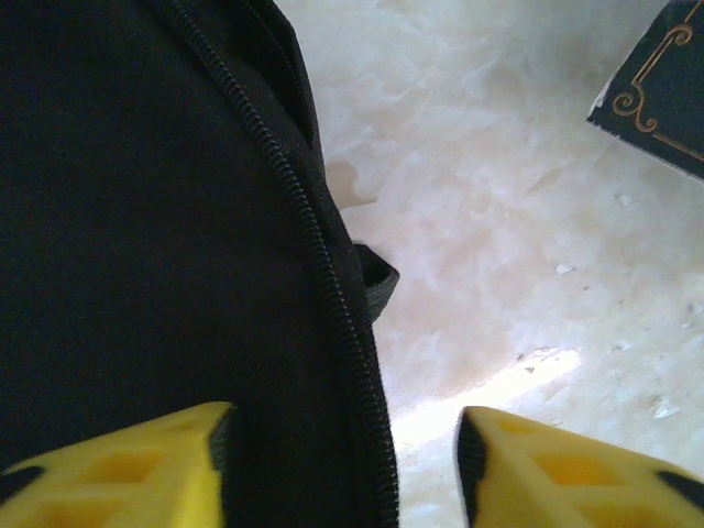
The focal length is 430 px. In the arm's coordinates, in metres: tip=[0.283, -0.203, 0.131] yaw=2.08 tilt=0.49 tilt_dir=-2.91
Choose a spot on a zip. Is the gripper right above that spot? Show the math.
Zip: pixel (377, 457)
Where the gripper would land: (348, 425)
Offset right in the picture ≈ 0.005 m
Offset up in the picture ≈ -0.005 m
Picture right, in the arm's axes = (cos(yaw), sin(yaw)) = (cos(2.08), sin(2.08)) = (-0.487, 0.873)
Picture up, in the arm's axes = (-sin(yaw), cos(yaw)) = (-0.873, -0.487)
Move = offset right × picture right + offset up × picture up = 0.005 × (-0.487, 0.873) + (-0.005) × (-0.873, -0.487) = (0.002, 0.007) m
Goal = tip + move = (0.283, -0.203) + (0.002, 0.007) = (0.285, -0.196) m
Length of the move = √(0.002² + 0.007²) = 0.007 m
Lined up (within 0.02 m)? 0.007 < 0.02, so yes
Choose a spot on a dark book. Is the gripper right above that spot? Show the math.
Dark book: pixel (651, 103)
Where the gripper would land: (348, 425)
Offset right in the picture ≈ 0.113 m
Offset up in the picture ≈ 0.093 m
Picture right, in the arm's axes = (cos(yaw), sin(yaw)) = (cos(2.08), sin(2.08)) = (-0.487, 0.873)
Picture up, in the arm's axes = (-sin(yaw), cos(yaw)) = (-0.873, -0.487)
Move = offset right × picture right + offset up × picture up = 0.113 × (-0.487, 0.873) + 0.093 × (-0.873, -0.487) = (-0.136, 0.053) m
Goal = tip + move = (0.283, -0.203) + (-0.136, 0.053) = (0.147, -0.150) m
Length of the move = √((-0.136)² + 0.053²) = 0.146 m
Lined up (within 0.02 m)? 0.146 ≥ 0.02, so no
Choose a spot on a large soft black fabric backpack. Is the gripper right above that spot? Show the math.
Large soft black fabric backpack: pixel (184, 270)
Where the gripper would land: (348, 425)
Offset right in the picture ≈ -0.040 m
Offset up in the picture ≈ 0.034 m
Picture right, in the arm's axes = (cos(yaw), sin(yaw)) = (cos(2.08), sin(2.08)) = (-0.487, 0.873)
Picture up, in the arm's axes = (-sin(yaw), cos(yaw)) = (-0.873, -0.487)
Move = offset right × picture right + offset up × picture up = -0.040 × (-0.487, 0.873) + 0.034 × (-0.873, -0.487) = (-0.010, -0.051) m
Goal = tip + move = (0.283, -0.203) + (-0.010, -0.051) = (0.273, -0.254) m
Length of the move = √((-0.010)² + (-0.051)²) = 0.052 m
Lined up (within 0.02 m)? 0.052 ≥ 0.02, so no
